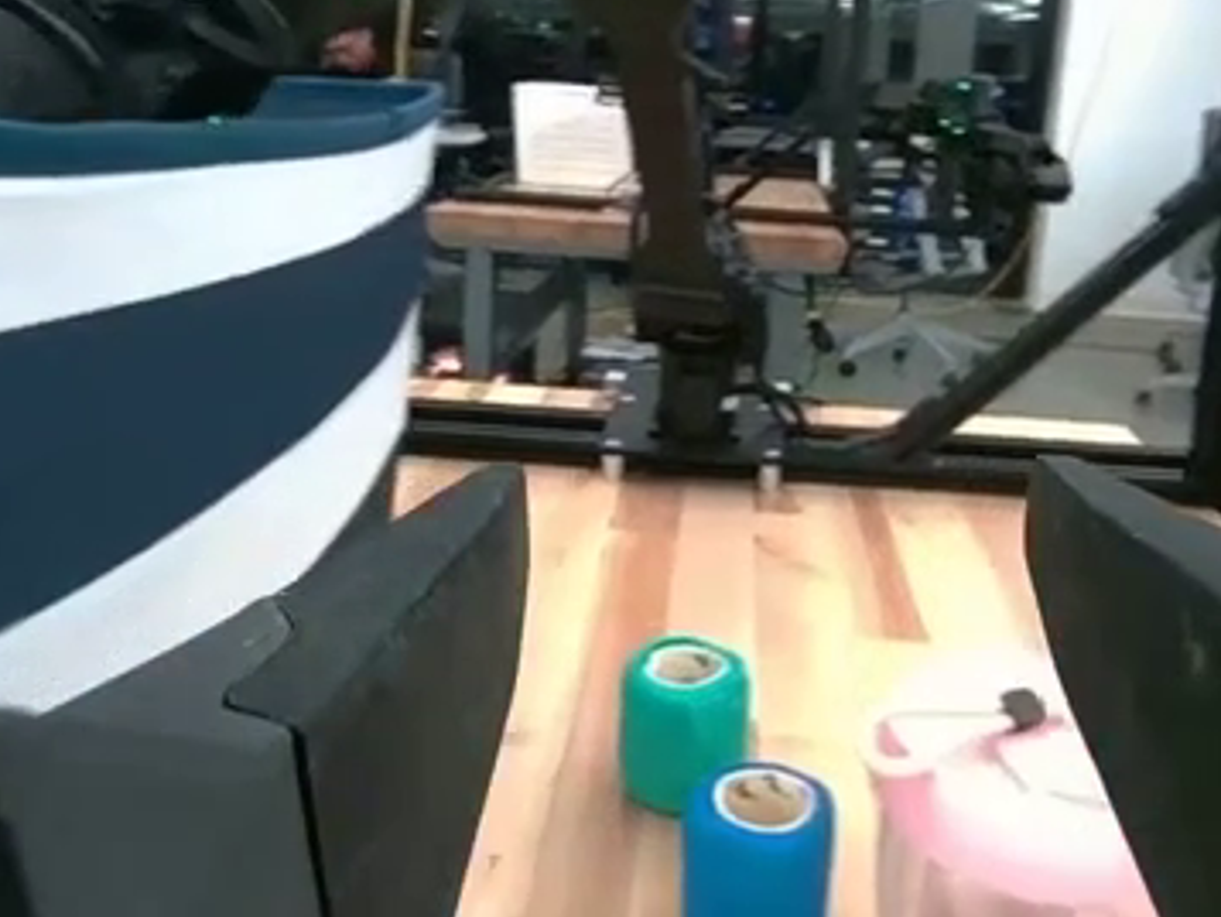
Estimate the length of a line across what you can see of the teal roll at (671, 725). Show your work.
Actual size: about 5.0 cm
Endpoints: (620, 725), (750, 725)
Size in pixels = 750 - 620 = 130 px
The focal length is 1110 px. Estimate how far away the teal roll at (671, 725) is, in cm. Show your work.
Depth = focal length * actual size / size in pixels = 1110 * 5.0 / 130 = 42.7 cm
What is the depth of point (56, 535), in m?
0.241
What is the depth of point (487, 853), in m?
0.397
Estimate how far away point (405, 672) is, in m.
0.074
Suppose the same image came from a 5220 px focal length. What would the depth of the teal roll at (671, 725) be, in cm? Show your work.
Depth = focal length * actual size / size in pixels = 5220 * 5.0 / 130 = 200.8 cm
